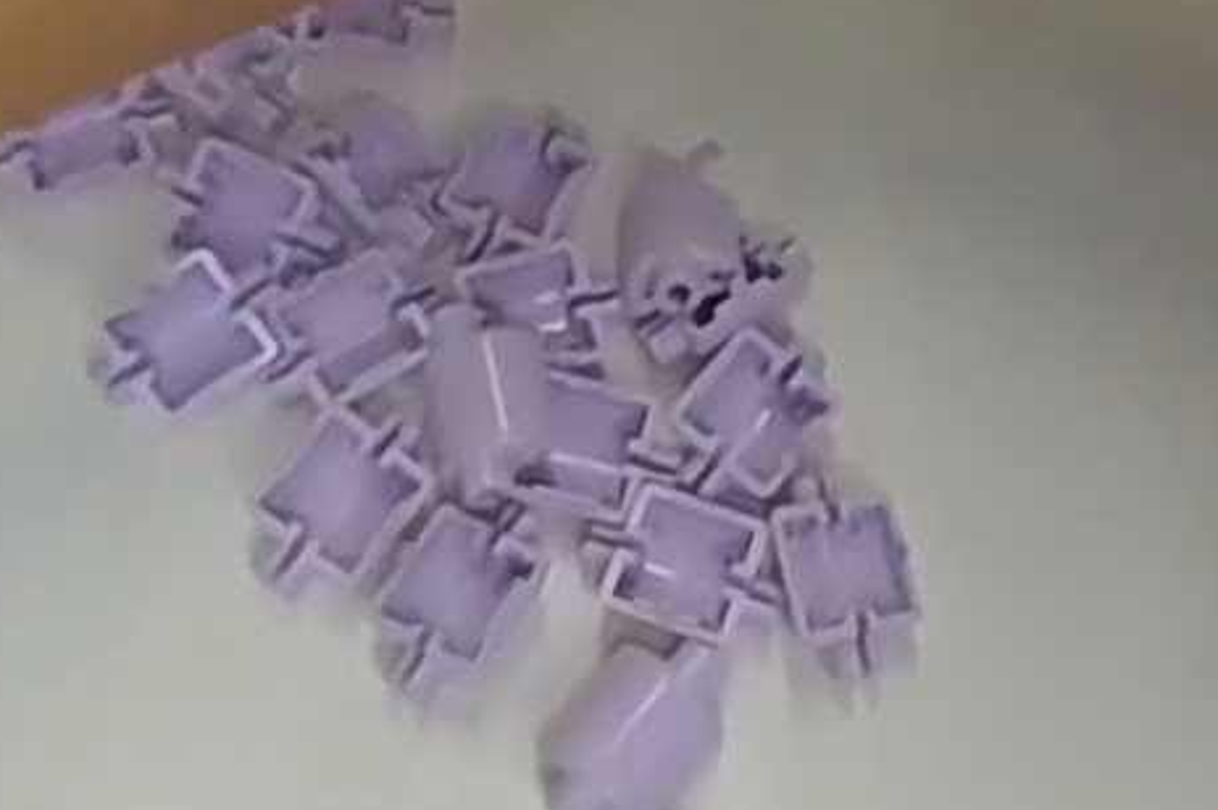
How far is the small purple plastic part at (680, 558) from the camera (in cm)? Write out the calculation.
Edges: (581, 538), (778, 601)
Real size: about 3.1 cm
Size in the image = sqrt((778 - 581)^2 + (601 - 538)^2) = 207 px
Focal length: about 1770 px
Depth = focal length * real size / size in the image = 1770 * 3.1 / 207 = 26.5 cm
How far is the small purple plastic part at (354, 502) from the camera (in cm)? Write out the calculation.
Edges: (401, 422), (277, 591)
Real size: about 3.1 cm
Size in the image = sqrt((401 - 277)^2 + (591 - 422)^2) = 210 px
Depth = focal length * real size / size in the image = 1770 * 3.1 / 210 = 26.1 cm
